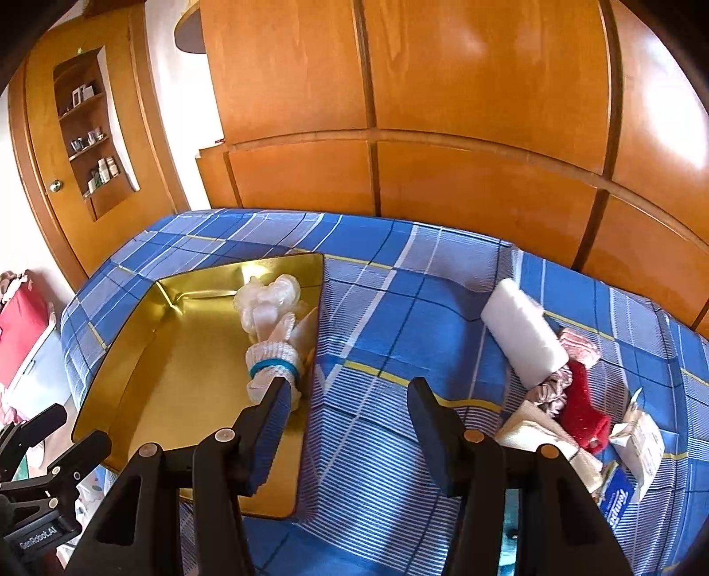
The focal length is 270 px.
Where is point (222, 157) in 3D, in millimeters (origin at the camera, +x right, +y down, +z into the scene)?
(-313, -378, 547)

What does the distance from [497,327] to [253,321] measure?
246 millimetres

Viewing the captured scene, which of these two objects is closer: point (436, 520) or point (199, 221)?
point (436, 520)

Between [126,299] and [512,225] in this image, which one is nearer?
[512,225]

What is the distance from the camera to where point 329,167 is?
17.92 inches

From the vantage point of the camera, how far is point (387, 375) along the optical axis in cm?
24.2

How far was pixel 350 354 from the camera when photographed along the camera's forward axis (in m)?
0.264

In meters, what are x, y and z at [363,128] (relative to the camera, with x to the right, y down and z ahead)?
(0.024, -0.296, 0.375)

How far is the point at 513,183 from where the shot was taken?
0.319m

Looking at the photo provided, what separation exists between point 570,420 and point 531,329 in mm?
86

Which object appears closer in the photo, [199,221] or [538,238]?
[538,238]

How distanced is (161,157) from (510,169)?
1942 millimetres

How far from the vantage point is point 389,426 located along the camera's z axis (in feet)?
0.682

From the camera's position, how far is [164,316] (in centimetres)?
34.6

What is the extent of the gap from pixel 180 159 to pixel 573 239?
6.581 ft

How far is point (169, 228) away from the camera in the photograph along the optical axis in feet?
2.031

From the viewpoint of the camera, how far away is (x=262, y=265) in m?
0.324
